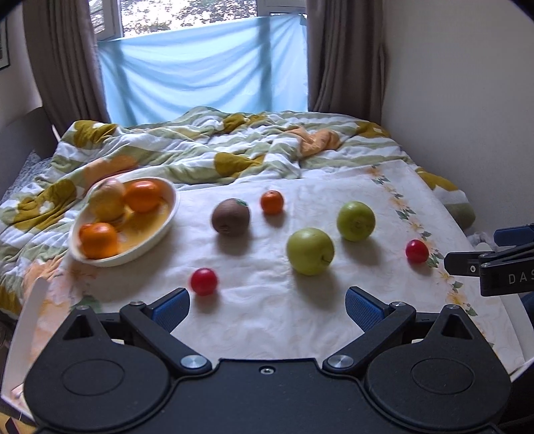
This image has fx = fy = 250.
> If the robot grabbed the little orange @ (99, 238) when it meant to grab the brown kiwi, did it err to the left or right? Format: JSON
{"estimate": "left"}
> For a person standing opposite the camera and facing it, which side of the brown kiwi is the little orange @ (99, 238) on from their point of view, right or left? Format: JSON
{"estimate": "right"}
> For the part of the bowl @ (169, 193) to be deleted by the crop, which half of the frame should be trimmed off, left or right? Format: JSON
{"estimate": "left"}
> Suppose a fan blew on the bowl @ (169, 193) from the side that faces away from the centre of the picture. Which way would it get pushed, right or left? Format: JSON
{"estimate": "right"}
